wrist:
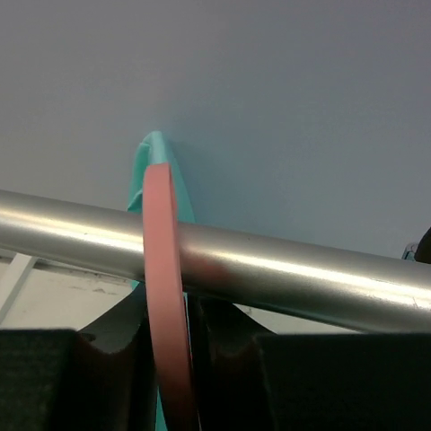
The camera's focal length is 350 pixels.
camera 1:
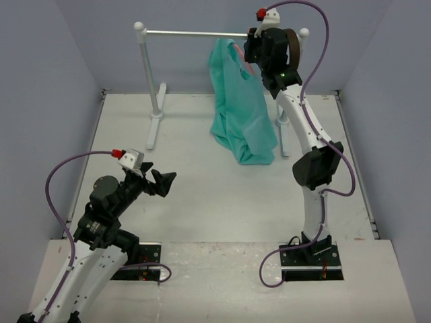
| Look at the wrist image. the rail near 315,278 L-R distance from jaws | 0.041 meters to the right |
